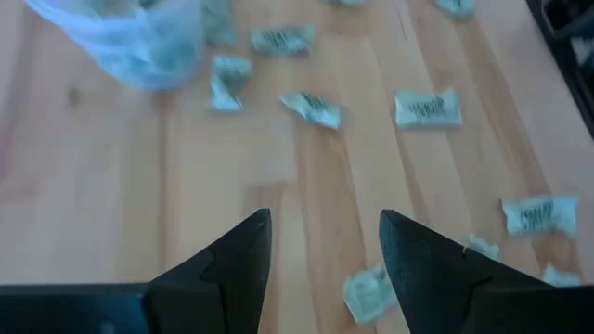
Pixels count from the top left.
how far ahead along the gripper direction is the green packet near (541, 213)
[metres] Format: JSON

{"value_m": 0.114}

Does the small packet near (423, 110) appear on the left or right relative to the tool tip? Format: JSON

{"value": "right"}

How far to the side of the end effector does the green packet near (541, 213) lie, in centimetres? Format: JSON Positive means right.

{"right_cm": 18.1}

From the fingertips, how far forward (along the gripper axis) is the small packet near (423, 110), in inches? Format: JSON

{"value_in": 6.5}

